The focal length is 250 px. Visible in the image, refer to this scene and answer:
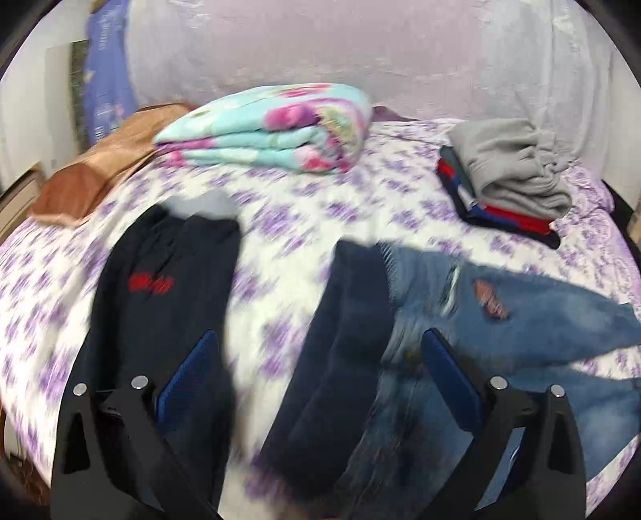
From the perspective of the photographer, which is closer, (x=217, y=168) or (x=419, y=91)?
(x=217, y=168)

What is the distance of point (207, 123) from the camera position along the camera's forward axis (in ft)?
1.266

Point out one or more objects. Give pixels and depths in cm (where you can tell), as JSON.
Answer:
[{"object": "dark navy waistband", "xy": [341, 360], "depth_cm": 15.4}, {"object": "folded floral blanket", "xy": [272, 128], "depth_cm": 36.6}, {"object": "brown pillow", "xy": [91, 176]}]

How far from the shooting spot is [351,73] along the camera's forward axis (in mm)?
563

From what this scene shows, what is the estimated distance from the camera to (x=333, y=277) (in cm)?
20.4

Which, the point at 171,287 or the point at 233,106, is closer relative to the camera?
the point at 171,287

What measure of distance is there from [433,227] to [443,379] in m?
0.270

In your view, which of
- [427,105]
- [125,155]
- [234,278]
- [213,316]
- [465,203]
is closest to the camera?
[213,316]

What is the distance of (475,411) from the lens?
55 mm

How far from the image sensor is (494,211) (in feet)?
0.998

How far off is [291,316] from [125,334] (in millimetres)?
150

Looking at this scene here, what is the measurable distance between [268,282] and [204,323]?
2.73 inches

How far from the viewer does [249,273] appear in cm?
22.4

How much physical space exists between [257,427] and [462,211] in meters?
0.384

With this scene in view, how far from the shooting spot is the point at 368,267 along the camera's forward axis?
202mm

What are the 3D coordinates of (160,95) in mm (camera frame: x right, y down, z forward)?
(-572, -612, 600)

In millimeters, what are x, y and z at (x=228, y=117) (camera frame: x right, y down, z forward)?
(-165, -269, 378)

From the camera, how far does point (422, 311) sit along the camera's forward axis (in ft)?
0.593
